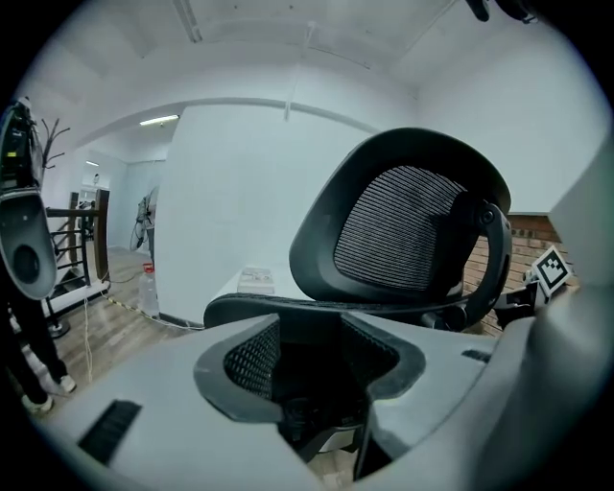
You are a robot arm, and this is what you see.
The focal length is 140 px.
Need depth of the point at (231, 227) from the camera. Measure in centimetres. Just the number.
105.7
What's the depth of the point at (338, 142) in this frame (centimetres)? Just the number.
111.1
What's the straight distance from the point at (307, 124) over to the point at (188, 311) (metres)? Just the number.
2.012
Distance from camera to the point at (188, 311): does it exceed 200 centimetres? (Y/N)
N
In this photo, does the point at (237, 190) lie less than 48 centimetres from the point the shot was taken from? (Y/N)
N
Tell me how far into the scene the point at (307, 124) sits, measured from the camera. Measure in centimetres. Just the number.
104.8
